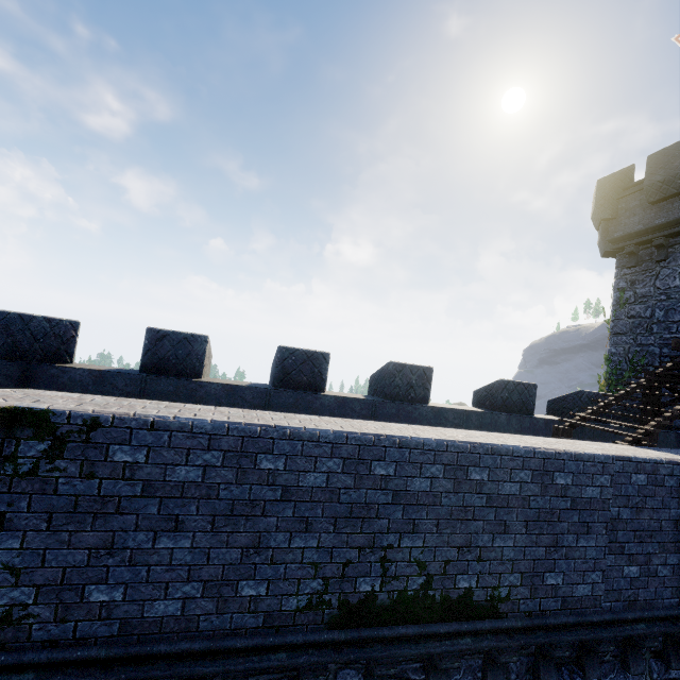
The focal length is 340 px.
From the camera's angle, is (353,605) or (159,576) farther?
(353,605)

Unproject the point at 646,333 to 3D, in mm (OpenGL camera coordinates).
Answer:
(11650, 262, -12922)

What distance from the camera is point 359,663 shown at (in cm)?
491

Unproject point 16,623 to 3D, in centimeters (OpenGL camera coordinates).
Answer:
(-334, -292, -351)

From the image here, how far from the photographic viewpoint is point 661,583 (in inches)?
226

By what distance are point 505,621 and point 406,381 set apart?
5303 millimetres

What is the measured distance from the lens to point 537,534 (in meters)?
5.12

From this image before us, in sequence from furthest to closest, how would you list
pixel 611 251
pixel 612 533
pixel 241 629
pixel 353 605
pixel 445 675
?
pixel 611 251
pixel 612 533
pixel 445 675
pixel 353 605
pixel 241 629

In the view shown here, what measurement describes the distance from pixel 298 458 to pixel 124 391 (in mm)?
5151

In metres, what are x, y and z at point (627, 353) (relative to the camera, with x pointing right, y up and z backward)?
(11.39, -0.53, -13.48)

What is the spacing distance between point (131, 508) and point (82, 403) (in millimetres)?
1348

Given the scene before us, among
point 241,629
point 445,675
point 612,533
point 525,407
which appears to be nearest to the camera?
point 241,629

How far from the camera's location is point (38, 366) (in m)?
6.96

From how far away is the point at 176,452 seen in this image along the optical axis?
3.92 m

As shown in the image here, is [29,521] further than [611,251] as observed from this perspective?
No

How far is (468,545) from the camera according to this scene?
4.83 meters

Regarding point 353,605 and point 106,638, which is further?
point 353,605

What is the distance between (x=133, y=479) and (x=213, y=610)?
1809 mm

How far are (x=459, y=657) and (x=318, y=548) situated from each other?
9.30 feet

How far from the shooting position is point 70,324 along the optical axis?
7371mm

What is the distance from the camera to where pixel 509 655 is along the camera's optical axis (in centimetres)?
512

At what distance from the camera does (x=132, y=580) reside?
3777 millimetres

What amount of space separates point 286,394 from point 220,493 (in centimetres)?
420
